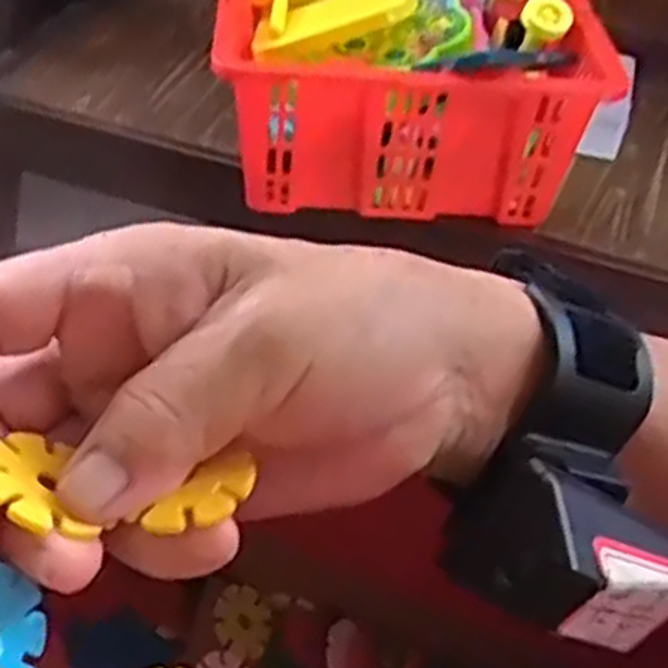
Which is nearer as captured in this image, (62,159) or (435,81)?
(435,81)

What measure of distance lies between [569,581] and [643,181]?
808 mm

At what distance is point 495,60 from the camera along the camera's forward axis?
2.664ft

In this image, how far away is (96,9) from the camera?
1.167 meters

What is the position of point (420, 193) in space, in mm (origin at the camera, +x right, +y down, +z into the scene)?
(75, -123, 893)

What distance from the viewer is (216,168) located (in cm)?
97.4

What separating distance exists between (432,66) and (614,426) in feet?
1.995

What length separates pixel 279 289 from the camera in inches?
8.45

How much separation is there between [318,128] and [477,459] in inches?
24.12

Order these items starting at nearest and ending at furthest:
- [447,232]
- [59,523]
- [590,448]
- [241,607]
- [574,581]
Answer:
1. [59,523]
2. [574,581]
3. [590,448]
4. [241,607]
5. [447,232]

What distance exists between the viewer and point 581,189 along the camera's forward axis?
104.7cm

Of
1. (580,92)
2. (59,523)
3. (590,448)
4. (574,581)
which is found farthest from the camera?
(580,92)

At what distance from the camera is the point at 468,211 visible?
91.4 centimetres

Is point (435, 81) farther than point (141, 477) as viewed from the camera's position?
Yes

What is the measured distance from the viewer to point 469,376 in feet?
0.799

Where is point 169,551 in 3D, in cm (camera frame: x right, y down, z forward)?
(-3.5, 4.6, 20.9)

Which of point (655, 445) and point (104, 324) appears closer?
point (104, 324)

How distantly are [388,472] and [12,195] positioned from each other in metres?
1.035

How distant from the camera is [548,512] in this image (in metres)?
0.229

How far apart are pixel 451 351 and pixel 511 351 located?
0.019 metres

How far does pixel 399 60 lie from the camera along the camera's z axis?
89.6 cm

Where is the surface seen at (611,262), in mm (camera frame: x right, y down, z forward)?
(243, -62, 905)

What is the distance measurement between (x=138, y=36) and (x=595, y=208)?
0.579 meters
